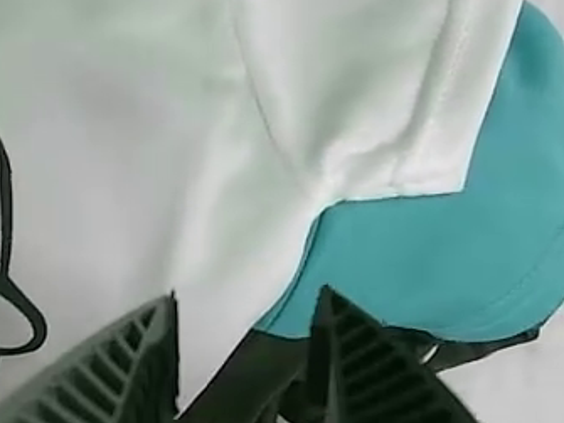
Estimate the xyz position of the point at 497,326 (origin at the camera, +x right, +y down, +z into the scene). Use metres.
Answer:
(0.061, 0.032, 0.223)

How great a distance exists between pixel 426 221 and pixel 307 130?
0.133ft

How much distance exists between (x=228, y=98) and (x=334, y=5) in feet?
0.14

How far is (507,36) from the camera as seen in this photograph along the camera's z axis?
21.7 centimetres

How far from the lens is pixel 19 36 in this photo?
208 millimetres

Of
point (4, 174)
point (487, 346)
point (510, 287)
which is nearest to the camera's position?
point (4, 174)

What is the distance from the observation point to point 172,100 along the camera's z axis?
0.21 m

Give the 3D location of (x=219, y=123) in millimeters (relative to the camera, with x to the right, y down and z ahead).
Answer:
(-17, -24, 209)

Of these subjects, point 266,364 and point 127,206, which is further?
point 266,364

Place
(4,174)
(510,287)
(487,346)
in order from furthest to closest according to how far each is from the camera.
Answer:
(487,346) → (510,287) → (4,174)

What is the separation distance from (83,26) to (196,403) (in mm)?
125

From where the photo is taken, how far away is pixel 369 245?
208 mm

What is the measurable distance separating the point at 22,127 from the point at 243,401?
11.1 centimetres

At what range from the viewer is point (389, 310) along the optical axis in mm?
213

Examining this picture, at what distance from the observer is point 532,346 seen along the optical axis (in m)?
0.28

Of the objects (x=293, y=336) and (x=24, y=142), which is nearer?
(x=24, y=142)

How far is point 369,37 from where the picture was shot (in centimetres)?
21.8

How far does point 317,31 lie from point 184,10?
4.0 cm

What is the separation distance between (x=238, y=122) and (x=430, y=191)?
0.181ft

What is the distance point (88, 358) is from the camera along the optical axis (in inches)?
4.30

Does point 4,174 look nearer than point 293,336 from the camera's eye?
Yes

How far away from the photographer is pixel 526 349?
277 millimetres

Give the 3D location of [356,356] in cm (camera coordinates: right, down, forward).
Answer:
(1.1, 2.1, 11.2)
